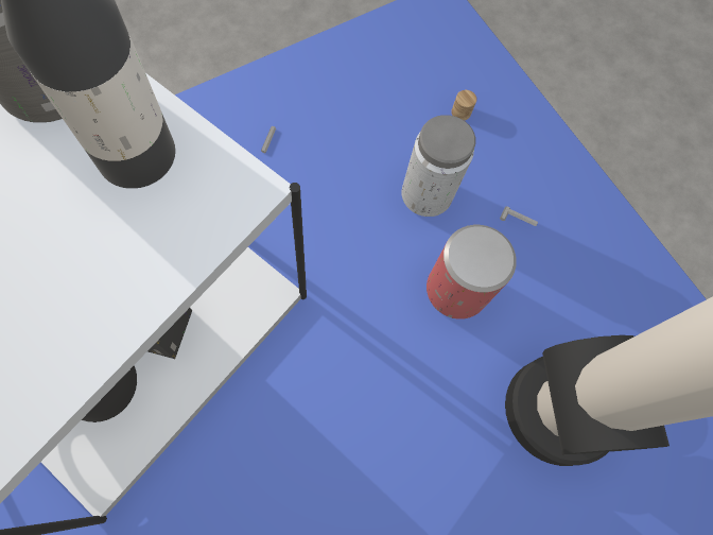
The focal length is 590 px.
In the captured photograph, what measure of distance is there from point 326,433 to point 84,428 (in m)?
0.258

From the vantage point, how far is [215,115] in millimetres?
770

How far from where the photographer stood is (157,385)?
2.058ft

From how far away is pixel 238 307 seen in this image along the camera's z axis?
66.4cm

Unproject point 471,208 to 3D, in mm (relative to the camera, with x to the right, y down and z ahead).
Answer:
(144, -74, 744)

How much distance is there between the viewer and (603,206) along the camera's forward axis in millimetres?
757

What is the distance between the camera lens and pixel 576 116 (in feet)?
5.419

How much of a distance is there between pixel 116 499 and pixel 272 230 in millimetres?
342

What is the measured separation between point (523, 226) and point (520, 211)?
20 mm

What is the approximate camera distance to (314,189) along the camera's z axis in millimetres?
741

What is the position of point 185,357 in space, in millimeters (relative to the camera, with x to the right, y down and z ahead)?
(-190, 99, 640)

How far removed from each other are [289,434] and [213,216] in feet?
1.004

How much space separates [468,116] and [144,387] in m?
0.525

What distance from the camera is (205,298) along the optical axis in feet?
2.180

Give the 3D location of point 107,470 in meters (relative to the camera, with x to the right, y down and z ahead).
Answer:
(-0.258, 0.211, 0.594)

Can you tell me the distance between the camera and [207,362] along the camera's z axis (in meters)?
0.640

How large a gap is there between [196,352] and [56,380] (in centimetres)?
26.7

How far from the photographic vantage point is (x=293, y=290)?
0.675m
